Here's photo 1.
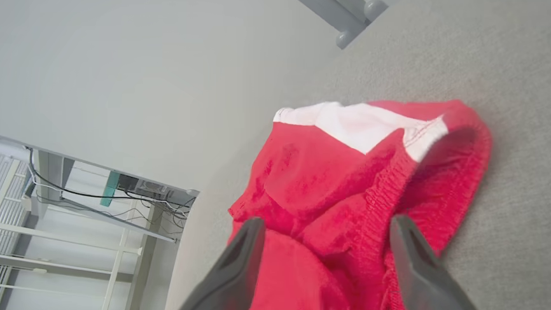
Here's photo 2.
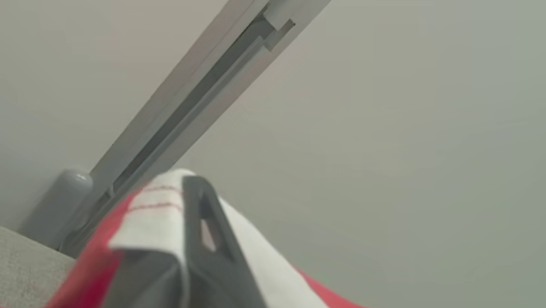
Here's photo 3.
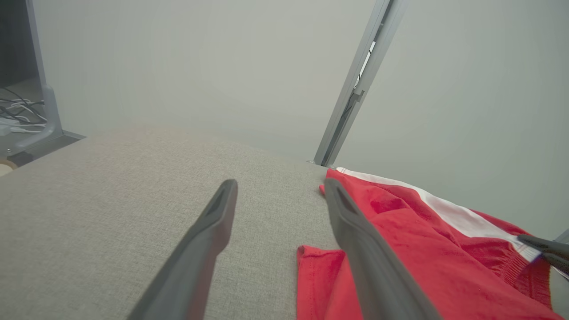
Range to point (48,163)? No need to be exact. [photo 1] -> around 1132 millimetres
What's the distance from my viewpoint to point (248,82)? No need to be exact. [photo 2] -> around 473 millimetres
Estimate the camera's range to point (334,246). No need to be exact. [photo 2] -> around 626 millimetres
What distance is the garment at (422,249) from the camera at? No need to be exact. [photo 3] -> around 243 millimetres
